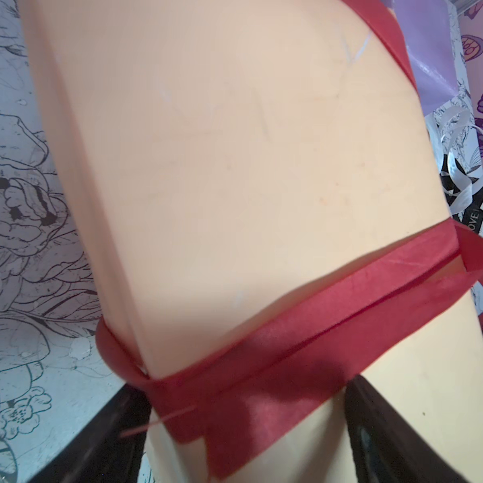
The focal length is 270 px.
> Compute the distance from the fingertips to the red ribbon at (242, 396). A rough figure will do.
~26 millimeters
